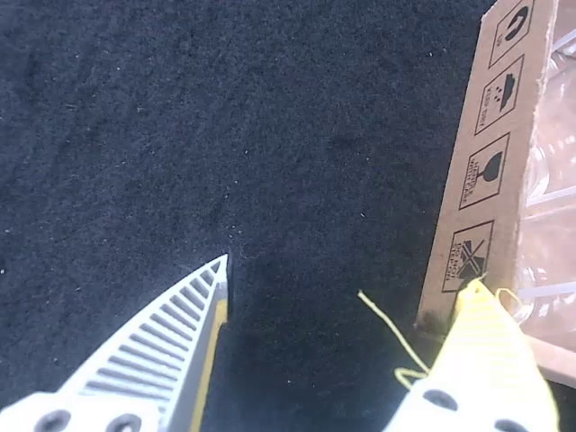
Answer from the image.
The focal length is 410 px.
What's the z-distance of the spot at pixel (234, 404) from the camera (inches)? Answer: 5.6 in
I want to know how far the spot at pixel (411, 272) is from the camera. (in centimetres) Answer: 16.1 cm
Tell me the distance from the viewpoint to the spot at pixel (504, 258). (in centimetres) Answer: 11.7 cm
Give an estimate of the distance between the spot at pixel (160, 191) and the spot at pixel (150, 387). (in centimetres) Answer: 8.6 cm
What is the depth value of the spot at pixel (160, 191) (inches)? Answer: 6.1 in
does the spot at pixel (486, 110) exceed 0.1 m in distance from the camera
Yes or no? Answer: yes
